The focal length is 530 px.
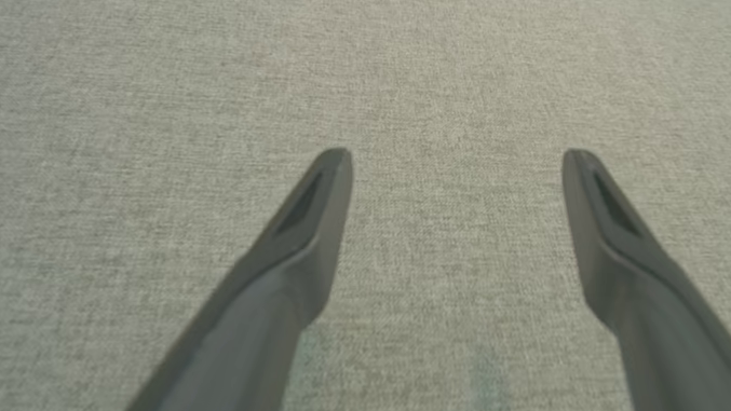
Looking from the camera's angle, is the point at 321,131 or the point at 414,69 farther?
the point at 414,69

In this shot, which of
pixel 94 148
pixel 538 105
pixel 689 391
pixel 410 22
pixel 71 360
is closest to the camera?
pixel 689 391

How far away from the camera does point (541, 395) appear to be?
14.1 cm

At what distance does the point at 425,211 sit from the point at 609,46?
0.151m

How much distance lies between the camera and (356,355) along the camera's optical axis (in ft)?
0.470

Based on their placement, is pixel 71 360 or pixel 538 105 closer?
pixel 71 360

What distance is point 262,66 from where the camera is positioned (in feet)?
0.670

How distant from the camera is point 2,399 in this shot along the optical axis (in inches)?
5.15

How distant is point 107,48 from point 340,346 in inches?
5.64

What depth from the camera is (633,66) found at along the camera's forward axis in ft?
0.769

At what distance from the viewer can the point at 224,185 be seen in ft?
0.556

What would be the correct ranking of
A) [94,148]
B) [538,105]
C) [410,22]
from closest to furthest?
[94,148] → [538,105] → [410,22]

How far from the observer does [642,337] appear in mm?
68

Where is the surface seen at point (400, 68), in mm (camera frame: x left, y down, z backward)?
(-14, -57, -212)

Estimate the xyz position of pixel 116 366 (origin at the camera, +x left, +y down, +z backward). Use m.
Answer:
(0.058, 0.037, -0.137)

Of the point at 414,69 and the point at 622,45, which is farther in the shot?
the point at 622,45

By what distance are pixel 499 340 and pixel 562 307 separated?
23mm

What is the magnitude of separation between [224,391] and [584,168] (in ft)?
0.221

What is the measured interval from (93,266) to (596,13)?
261mm

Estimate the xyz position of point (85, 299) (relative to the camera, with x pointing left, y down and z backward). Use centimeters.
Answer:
(6.9, 2.3, -14.5)

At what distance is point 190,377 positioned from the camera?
0.223 ft

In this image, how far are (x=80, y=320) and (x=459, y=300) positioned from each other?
9.7cm

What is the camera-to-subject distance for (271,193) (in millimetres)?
169
